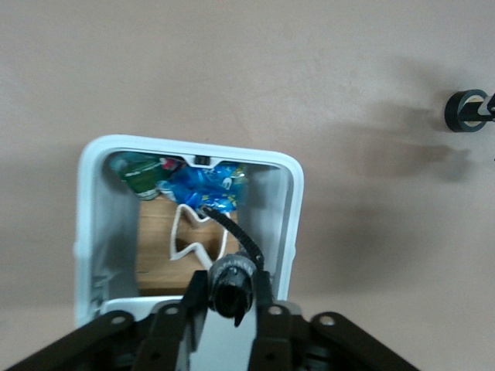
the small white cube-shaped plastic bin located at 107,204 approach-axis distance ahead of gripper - 48 millimeters.
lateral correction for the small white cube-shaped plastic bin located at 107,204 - Left.
